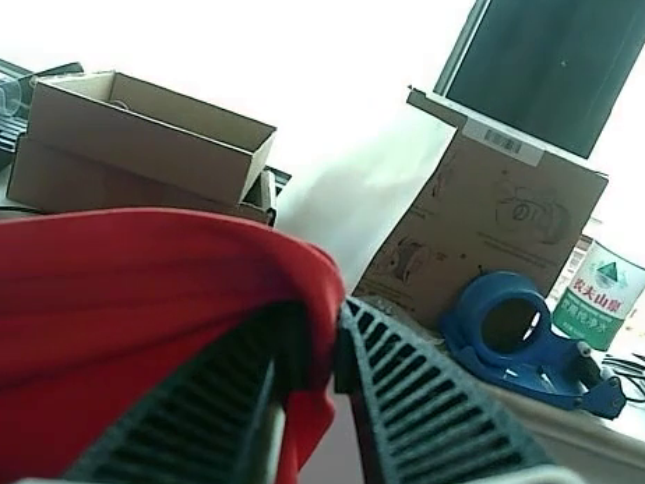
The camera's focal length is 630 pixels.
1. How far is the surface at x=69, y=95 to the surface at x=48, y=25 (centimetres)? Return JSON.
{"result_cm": 44.7}
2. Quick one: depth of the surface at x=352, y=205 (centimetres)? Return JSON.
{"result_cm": 52.8}
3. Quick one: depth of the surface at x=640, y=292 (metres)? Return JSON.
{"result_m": 0.610}
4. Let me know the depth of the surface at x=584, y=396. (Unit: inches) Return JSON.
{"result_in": 21.6}
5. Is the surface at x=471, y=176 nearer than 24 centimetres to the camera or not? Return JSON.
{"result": false}
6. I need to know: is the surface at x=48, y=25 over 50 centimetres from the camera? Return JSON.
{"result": true}
